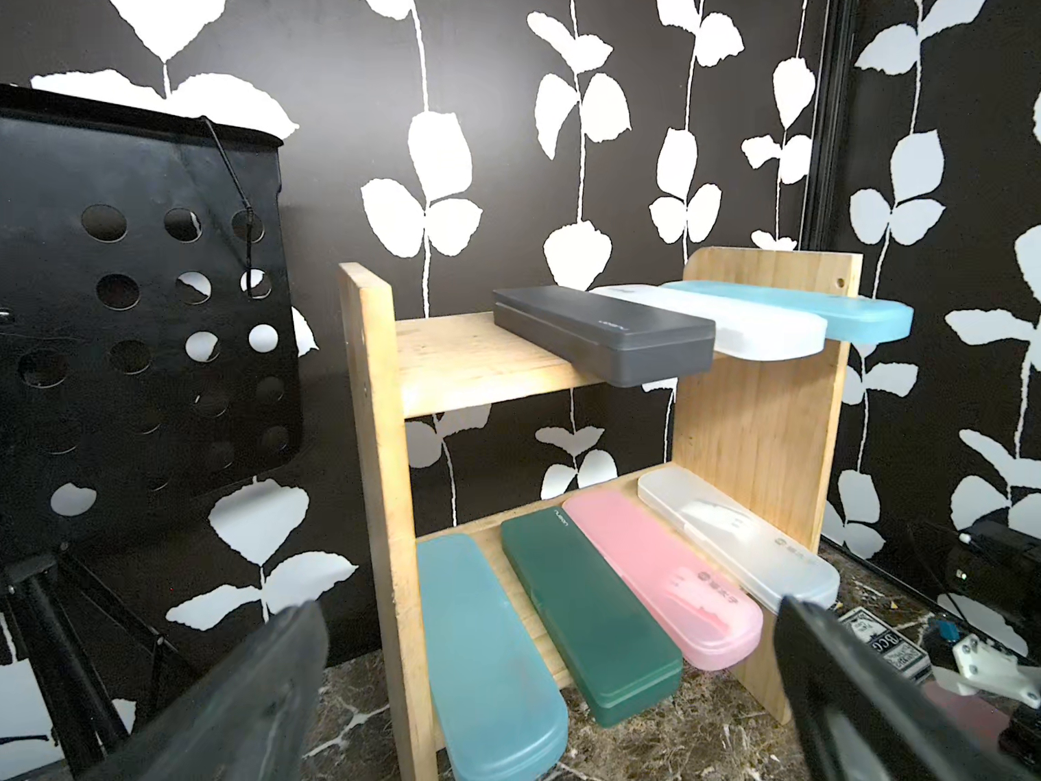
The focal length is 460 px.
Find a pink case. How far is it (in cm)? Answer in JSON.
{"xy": [697, 603], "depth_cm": 36.4}
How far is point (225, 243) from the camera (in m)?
0.36
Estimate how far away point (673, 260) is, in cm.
72.7
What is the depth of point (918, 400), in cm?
73.2
